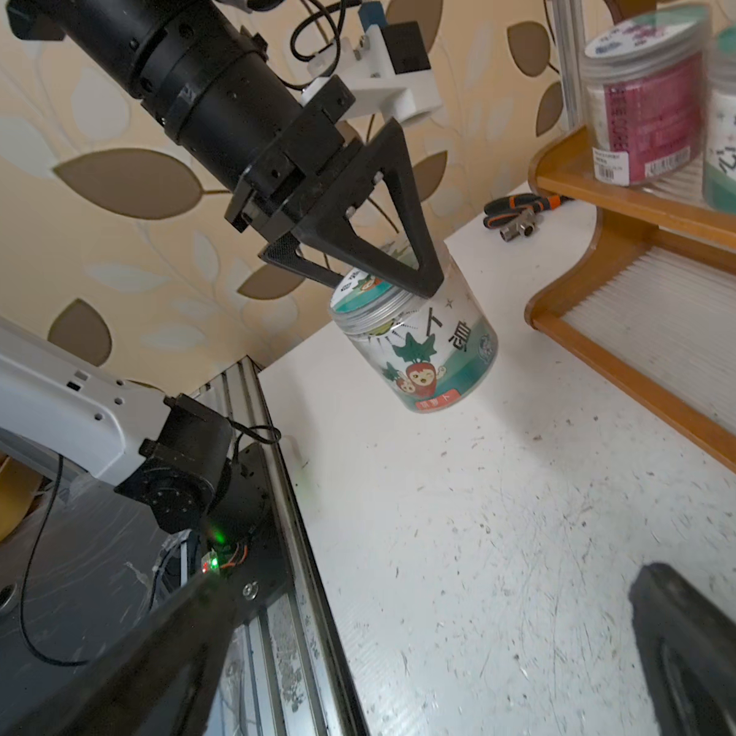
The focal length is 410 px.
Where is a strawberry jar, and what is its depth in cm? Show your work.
Location: (424, 341)
Opposite edges: (366, 360), (471, 293)
Size in pixels = √((471 − 366)² + (360 − 293)²) = 125 px
Real size ≈ 7.9 cm
Depth = focal length × real size ÷ size in pixels = 410 × 7.9 ÷ 125 = 25.9 cm
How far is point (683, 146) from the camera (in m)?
0.297
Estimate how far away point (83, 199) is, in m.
0.510
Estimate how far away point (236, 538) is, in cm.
41.8
